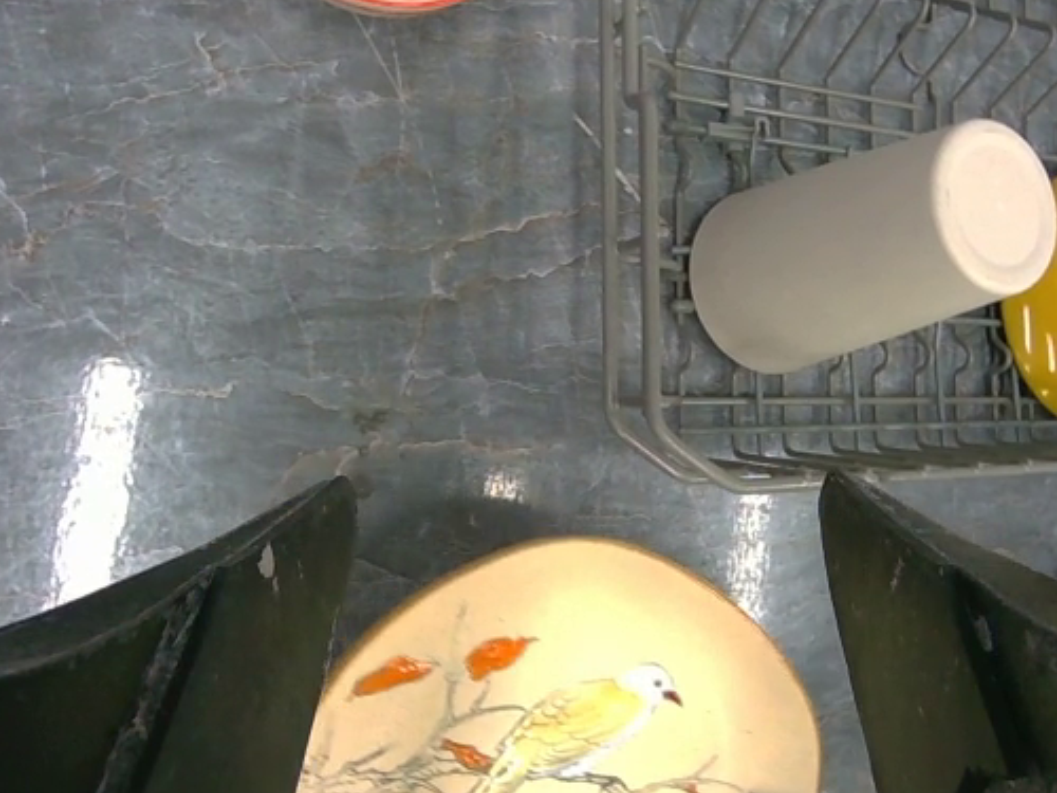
Which vertical edge of the picture, left or right, is nearest to the cup? -> right
Would the cup survive a crop that discards the left half of the image? -> yes
